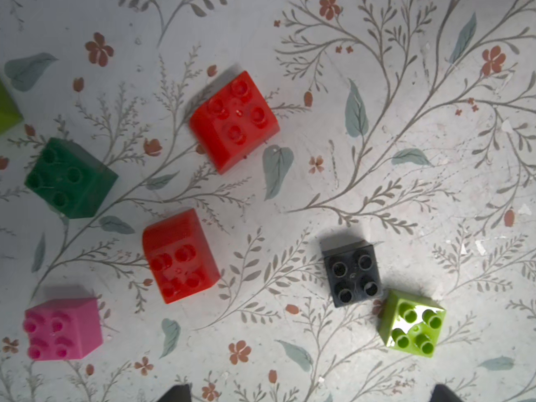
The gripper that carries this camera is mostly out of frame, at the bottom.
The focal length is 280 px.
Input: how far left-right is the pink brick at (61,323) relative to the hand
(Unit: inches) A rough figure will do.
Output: Left: 6 in.
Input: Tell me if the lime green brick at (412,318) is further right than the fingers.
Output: Yes.
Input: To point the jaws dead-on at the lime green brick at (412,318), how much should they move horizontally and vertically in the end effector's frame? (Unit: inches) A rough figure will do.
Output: Right: 3 in, down: 1 in.
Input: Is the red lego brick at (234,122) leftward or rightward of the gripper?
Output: Left.
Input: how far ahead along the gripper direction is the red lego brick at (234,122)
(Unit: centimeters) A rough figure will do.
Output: About 11 cm.
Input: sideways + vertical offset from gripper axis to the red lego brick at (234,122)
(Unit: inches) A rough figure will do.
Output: Left: 2 in, up: 3 in.
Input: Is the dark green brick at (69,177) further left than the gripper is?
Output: Yes.
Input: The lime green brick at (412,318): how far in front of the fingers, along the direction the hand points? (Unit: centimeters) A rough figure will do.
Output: About 7 cm.
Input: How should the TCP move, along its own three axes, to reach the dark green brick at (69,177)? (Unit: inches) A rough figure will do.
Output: Left: 5 in, up: 2 in, forward: 4 in.
